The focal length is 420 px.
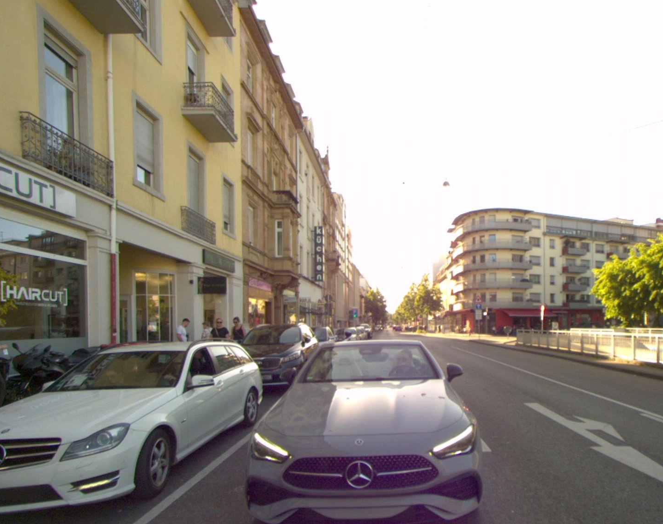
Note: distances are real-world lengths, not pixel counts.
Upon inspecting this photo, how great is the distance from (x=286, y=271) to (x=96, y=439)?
20.8 meters

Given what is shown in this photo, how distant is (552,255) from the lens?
61299 mm

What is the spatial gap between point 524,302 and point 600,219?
69.4 feet

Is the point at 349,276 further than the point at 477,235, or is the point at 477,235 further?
the point at 349,276

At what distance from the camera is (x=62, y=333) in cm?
1159

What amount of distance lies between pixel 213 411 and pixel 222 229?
1341cm

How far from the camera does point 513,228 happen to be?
5826 centimetres

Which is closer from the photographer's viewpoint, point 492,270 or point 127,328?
point 127,328

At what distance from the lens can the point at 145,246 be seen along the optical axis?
12.7 metres

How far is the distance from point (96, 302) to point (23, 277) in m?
3.35

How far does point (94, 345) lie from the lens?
407 inches

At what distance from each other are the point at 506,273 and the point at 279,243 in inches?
1681

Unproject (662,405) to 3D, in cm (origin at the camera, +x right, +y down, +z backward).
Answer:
(671, 283, -729)

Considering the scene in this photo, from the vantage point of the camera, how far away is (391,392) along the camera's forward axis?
4.21 meters

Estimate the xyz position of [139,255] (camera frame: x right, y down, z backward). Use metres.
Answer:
(-5.93, -0.09, -14.63)

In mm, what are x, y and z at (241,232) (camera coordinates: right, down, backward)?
(-3871, -1208, -20238)

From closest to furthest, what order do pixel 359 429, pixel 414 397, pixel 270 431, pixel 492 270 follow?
1. pixel 359 429
2. pixel 270 431
3. pixel 414 397
4. pixel 492 270

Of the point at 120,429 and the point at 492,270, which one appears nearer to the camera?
the point at 120,429

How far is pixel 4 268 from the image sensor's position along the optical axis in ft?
41.5

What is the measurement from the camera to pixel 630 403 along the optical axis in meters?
7.51

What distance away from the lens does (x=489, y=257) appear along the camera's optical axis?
59416 mm

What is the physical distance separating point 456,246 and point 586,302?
2334 centimetres

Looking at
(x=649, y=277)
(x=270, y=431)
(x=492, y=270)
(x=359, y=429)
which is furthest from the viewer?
(x=492, y=270)
